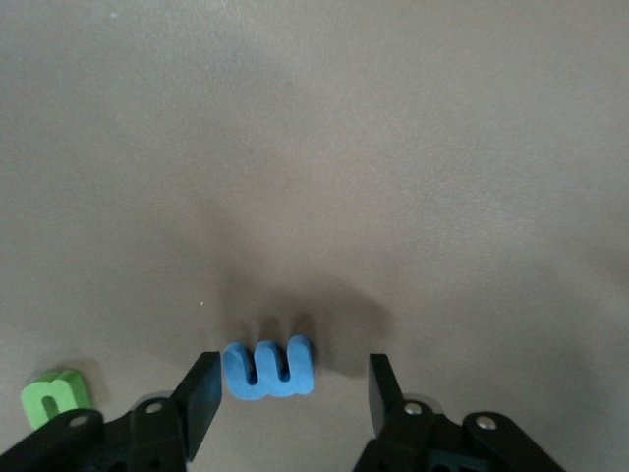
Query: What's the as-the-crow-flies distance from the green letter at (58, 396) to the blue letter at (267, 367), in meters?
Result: 0.092 meters
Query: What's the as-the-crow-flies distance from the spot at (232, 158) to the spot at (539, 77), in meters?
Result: 0.117 meters
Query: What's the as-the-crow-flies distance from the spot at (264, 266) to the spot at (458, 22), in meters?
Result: 0.115 meters
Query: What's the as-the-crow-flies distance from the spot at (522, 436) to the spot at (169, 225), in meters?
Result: 0.137 meters
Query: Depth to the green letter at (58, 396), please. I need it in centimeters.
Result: 16.2 centimeters
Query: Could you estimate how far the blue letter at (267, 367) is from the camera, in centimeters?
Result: 15.7 centimeters
